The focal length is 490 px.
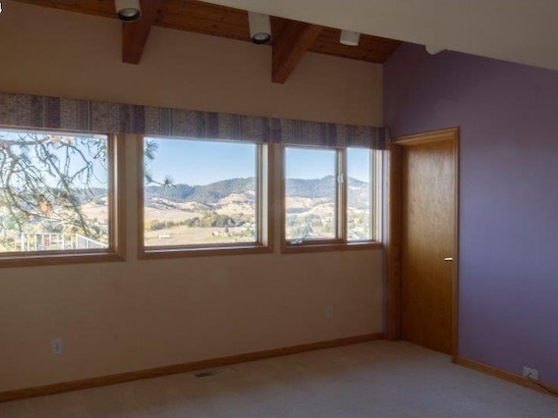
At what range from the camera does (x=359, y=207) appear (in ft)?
16.4

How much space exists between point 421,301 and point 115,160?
307 centimetres

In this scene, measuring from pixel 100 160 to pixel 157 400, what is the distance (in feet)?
5.96

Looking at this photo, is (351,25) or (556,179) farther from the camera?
(556,179)

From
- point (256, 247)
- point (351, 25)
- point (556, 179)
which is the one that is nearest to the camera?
point (351, 25)

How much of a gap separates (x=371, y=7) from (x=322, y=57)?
2457mm

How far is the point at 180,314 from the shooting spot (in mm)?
3970

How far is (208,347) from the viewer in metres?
4.09

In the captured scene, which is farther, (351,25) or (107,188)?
(107,188)

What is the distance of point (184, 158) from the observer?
411 centimetres

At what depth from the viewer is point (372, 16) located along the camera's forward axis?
7.78 ft

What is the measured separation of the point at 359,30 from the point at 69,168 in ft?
7.63

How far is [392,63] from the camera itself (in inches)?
193

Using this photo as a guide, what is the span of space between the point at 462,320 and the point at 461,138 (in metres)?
1.52

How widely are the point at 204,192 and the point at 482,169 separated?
7.52 ft

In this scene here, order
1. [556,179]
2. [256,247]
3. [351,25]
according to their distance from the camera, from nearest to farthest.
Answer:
[351,25], [556,179], [256,247]

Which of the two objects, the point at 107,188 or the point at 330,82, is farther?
the point at 330,82

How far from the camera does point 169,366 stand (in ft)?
12.9

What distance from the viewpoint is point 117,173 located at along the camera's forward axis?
374cm

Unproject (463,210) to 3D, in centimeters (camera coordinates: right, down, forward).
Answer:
(154, 1, 414)

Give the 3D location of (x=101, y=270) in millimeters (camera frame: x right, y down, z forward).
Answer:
(-1332, 461, 3670)

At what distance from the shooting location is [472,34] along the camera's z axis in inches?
103

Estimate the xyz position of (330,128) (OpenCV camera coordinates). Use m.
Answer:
(0.48, -0.75, 4.58)
